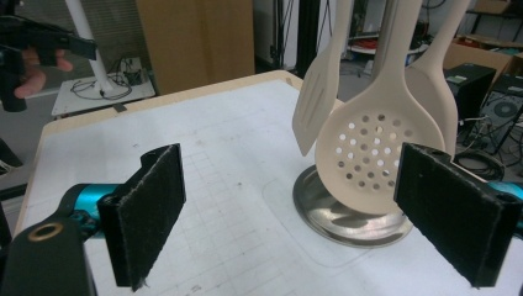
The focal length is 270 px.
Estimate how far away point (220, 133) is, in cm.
47.4
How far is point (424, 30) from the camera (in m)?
2.701
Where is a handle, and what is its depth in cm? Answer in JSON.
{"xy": [14, 104], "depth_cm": 34.4}
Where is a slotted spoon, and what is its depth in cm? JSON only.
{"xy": [381, 120], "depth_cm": 22.5}
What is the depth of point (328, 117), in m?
0.228
